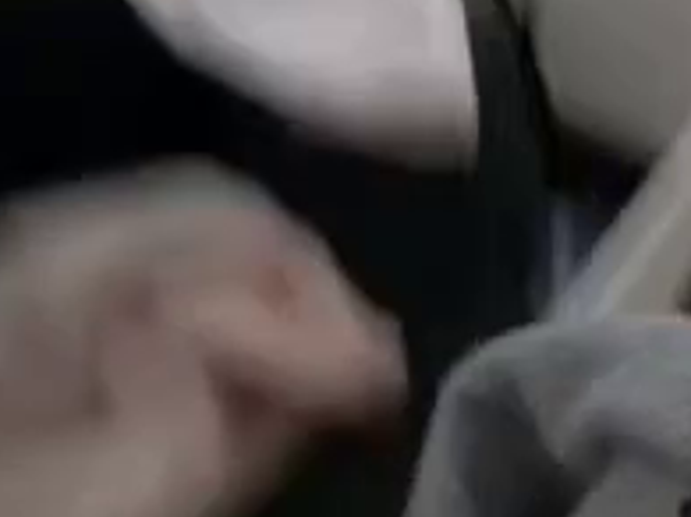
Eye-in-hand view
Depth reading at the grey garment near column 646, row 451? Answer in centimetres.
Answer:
11.3
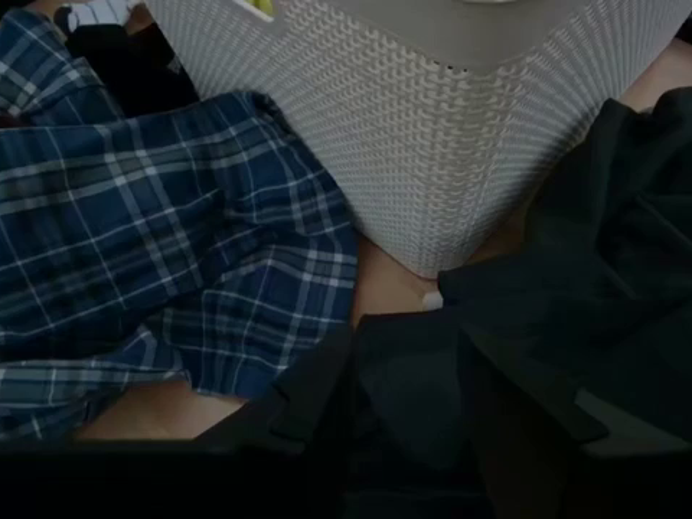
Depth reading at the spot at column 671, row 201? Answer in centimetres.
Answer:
23.6
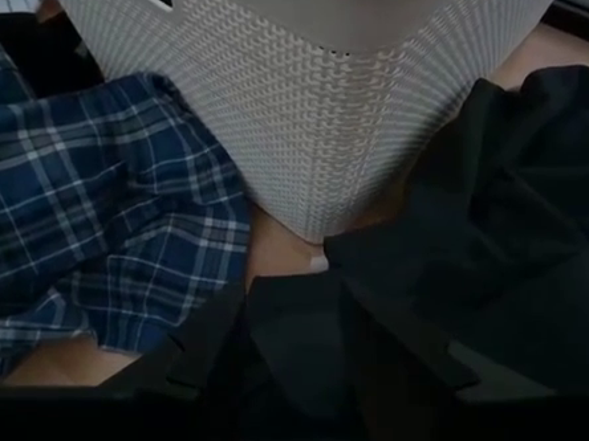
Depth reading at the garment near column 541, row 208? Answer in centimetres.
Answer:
23.6
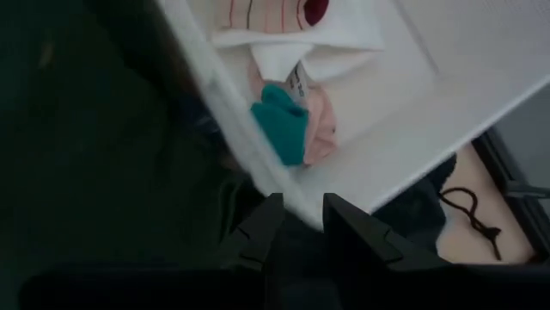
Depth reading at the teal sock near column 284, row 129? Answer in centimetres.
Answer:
32.3
